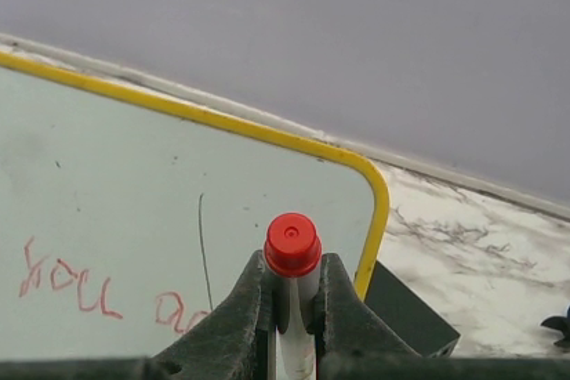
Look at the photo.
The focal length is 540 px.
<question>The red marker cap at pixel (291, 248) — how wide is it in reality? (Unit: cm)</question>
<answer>1.0</answer>
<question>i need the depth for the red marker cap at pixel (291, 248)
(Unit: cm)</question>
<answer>9.8</answer>
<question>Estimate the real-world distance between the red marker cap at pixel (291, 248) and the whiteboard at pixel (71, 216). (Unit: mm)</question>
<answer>154</answer>
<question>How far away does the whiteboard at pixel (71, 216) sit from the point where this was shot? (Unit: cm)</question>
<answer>21.7</answer>
